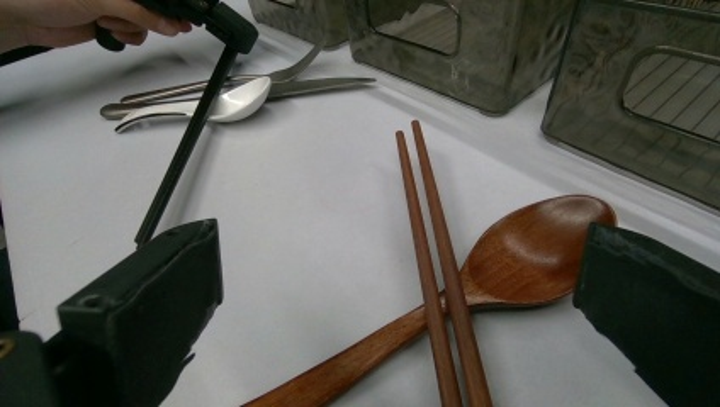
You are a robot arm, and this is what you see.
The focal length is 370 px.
lens-to-pixel (454, 182) distance: 199 millimeters
pixel (430, 65) camera range: 248 millimeters
est. distance pixel (683, 102) to pixel (257, 70): 311 millimeters
distance between pixel (486, 326) and pixel (430, 65): 176 millimeters
pixel (257, 70) camera range: 332 millimeters
viewer distance to pixel (486, 326): 143 millimeters
